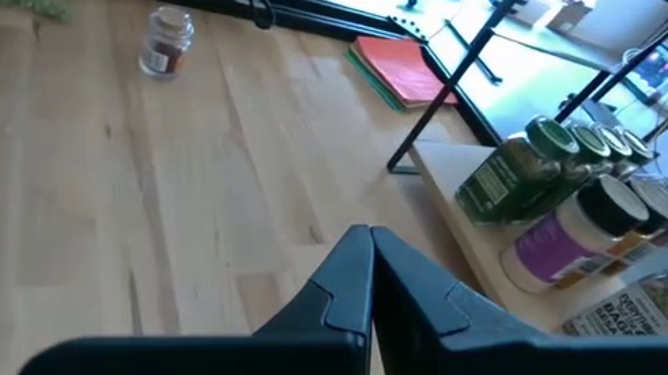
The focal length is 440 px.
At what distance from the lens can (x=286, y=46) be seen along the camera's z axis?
564 millimetres

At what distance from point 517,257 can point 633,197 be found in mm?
99

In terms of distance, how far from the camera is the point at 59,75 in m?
0.369

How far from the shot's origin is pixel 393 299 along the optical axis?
0.079 m

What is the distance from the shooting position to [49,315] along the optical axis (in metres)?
0.253

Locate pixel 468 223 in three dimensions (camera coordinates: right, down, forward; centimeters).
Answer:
(12.5, 3.3, 41.4)

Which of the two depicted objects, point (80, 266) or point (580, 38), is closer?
point (80, 266)

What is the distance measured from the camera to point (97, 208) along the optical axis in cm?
30.8

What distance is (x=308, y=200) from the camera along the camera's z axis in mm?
404

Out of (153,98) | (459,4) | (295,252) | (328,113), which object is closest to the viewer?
(295,252)

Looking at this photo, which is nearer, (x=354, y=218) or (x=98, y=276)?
(x=98, y=276)

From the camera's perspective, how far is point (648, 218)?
321mm

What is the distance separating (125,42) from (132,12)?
0.196ft

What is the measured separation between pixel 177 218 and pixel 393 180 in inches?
9.36

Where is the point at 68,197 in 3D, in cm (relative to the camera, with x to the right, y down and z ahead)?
(-18.5, 0.7, 30.3)

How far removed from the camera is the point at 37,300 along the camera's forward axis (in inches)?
10.03

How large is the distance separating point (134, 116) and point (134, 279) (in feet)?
0.514

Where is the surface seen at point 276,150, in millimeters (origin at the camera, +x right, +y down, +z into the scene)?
(-56, -37, 429)

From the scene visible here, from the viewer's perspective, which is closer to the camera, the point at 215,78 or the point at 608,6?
the point at 215,78

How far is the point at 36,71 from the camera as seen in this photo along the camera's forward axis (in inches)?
14.18

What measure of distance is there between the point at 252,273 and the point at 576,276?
11.27 inches

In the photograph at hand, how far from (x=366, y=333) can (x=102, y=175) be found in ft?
1.049

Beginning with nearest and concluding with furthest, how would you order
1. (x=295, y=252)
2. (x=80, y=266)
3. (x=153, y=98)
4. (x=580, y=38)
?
(x=80, y=266) < (x=295, y=252) < (x=153, y=98) < (x=580, y=38)
